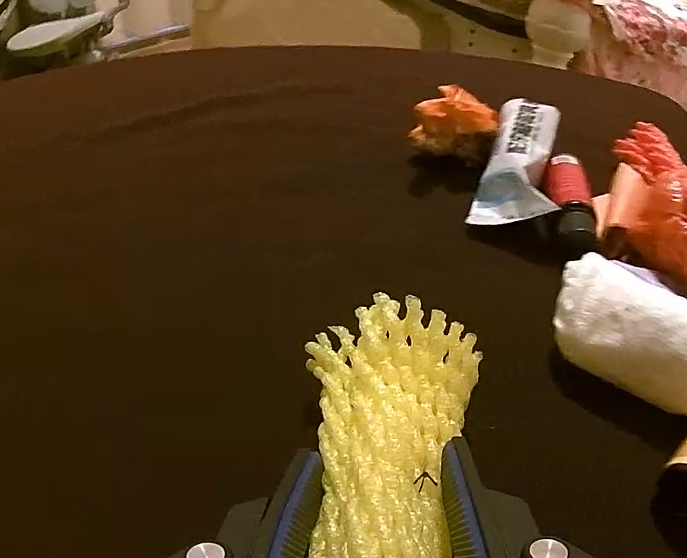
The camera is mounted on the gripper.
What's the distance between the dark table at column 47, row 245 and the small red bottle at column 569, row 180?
26cm
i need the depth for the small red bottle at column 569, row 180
23cm
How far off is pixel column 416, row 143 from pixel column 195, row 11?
209cm
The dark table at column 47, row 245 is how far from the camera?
22cm
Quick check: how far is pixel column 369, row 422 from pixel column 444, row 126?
18cm
